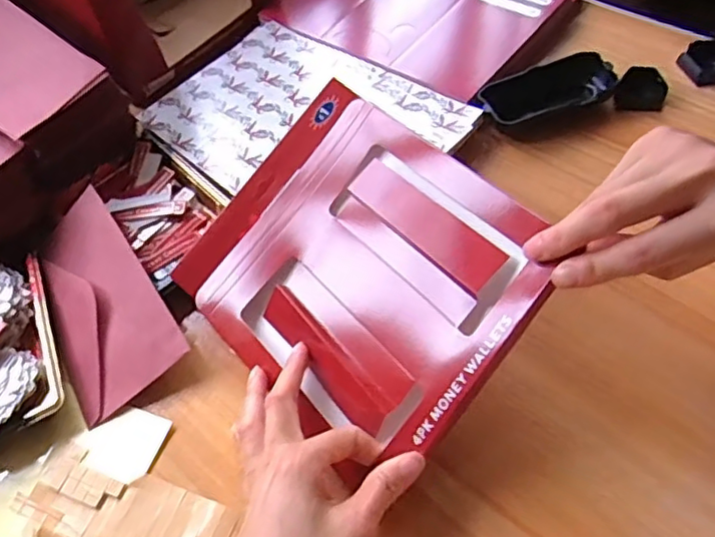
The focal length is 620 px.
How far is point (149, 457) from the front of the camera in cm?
41.1

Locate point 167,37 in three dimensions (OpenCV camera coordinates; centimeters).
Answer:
(-21.2, -25.7, 68.7)

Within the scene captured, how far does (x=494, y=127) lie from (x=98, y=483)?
403mm

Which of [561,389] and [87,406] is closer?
[561,389]

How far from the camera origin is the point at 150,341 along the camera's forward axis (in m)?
0.437

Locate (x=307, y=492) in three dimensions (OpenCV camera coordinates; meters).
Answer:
(-0.025, 0.114, 0.315)

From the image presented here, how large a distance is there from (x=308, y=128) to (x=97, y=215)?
0.190 meters

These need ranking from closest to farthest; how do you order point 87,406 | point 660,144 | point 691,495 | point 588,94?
point 660,144 → point 691,495 → point 87,406 → point 588,94

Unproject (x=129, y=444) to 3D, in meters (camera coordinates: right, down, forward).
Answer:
(-0.154, 0.119, 0.417)

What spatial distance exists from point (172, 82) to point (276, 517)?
0.472 meters

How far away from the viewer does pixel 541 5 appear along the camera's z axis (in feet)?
1.915

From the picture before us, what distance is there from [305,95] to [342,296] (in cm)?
23.2

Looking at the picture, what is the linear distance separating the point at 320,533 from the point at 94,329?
0.250 meters

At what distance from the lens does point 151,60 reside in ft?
1.940

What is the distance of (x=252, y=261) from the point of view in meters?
0.449

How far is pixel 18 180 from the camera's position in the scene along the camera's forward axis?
1.612 feet

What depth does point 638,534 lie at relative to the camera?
0.345 meters

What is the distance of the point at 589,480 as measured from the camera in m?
0.365

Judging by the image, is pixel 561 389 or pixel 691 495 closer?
pixel 691 495

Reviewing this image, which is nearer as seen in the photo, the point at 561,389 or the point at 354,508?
the point at 354,508

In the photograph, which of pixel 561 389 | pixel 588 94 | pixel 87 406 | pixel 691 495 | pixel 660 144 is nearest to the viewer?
pixel 660 144

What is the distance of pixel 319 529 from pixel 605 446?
185 millimetres

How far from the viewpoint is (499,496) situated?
0.366 meters
